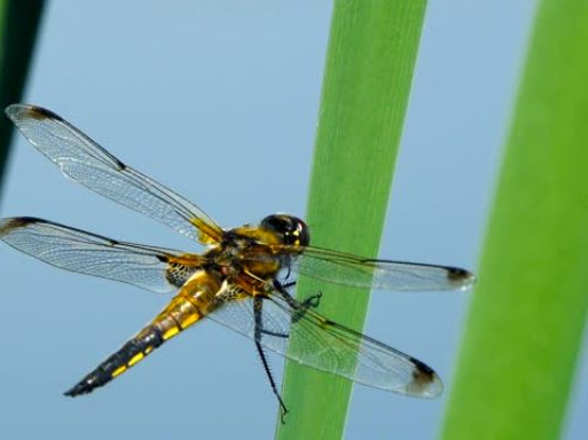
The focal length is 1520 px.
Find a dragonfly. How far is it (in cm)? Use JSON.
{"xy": [218, 273], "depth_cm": 22.3}
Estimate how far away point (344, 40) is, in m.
0.151
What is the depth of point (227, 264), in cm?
22.4
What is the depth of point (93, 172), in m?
0.220
